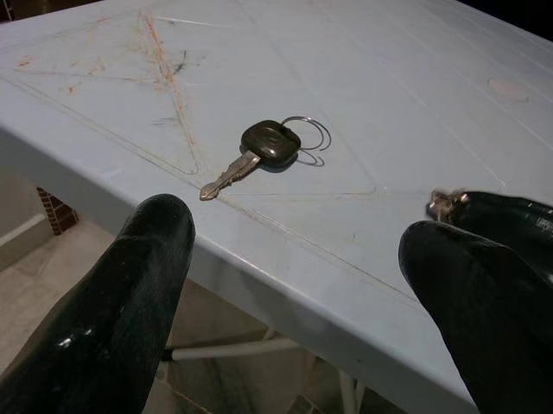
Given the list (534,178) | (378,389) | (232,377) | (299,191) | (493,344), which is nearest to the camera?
(493,344)

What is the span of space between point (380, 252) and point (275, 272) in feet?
0.204

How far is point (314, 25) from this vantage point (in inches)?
15.46

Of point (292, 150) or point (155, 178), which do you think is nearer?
point (155, 178)

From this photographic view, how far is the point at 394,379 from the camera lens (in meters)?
0.163

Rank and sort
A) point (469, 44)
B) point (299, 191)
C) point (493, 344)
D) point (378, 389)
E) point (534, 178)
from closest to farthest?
point (493, 344)
point (378, 389)
point (299, 191)
point (534, 178)
point (469, 44)

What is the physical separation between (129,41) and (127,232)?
25.3 centimetres

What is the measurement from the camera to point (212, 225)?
0.176 meters

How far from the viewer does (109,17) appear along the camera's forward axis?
0.293 metres

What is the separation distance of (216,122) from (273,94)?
0.206 ft

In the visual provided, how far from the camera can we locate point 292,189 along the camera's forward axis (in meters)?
0.207

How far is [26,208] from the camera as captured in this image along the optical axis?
2.662 feet

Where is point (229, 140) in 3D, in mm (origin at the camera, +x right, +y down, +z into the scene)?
(-30, -42, 222)

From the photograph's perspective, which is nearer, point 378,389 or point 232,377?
point 378,389

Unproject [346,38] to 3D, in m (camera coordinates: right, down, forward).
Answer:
(0.077, -0.188, 0.390)

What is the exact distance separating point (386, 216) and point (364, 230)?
0.86 inches

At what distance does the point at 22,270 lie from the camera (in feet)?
2.736

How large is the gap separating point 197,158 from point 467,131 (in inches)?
9.61

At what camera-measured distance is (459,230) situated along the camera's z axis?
9.0 cm

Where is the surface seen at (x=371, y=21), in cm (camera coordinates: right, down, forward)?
(12.3, -24.3, 45.5)

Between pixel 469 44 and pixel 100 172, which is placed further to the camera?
pixel 469 44

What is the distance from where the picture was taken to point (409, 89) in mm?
341

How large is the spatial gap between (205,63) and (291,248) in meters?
0.182
